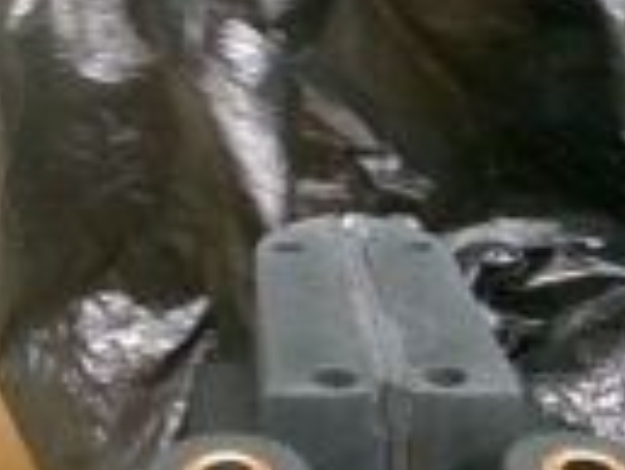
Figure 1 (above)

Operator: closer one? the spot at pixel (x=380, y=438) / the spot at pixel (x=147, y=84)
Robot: spot at pixel (x=380, y=438)
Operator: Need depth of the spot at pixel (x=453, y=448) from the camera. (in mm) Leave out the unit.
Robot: 82
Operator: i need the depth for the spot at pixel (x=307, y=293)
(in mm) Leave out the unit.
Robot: 97
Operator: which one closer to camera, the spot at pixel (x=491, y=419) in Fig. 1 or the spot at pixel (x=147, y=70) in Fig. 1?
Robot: spot at pixel (x=491, y=419) in Fig. 1
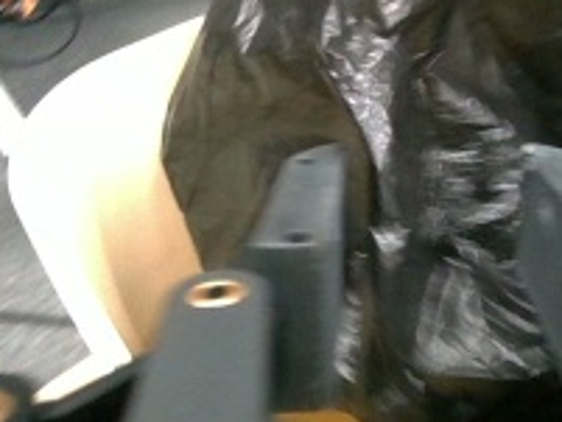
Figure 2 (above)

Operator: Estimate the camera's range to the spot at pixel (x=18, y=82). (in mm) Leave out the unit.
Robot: 1660
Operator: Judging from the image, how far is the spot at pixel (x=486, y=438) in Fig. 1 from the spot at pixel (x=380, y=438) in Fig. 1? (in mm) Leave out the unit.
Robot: 8
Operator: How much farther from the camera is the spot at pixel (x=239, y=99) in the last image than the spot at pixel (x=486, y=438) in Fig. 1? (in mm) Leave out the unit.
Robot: 67
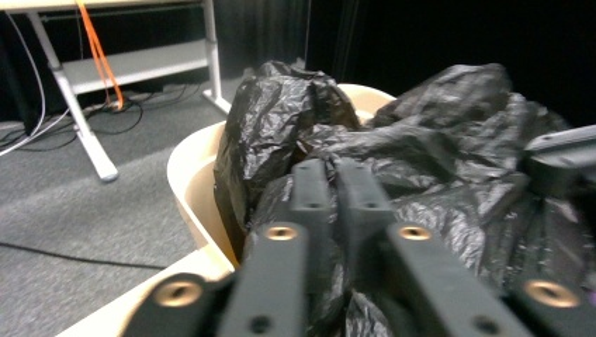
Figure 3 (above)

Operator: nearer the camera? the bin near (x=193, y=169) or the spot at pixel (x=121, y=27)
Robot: bin near (x=193, y=169)
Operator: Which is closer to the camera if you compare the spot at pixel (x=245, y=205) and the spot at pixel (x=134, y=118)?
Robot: spot at pixel (x=245, y=205)
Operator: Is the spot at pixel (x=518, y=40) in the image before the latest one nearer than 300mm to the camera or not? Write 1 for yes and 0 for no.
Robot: 1
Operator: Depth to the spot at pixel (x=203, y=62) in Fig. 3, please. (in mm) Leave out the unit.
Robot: 1780
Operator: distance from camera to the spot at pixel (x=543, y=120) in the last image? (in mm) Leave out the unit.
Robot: 179
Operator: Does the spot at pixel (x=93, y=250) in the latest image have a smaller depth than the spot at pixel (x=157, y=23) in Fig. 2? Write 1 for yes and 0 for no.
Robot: 1
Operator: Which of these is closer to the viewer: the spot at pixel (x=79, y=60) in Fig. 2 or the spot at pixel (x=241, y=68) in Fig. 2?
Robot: spot at pixel (x=241, y=68) in Fig. 2
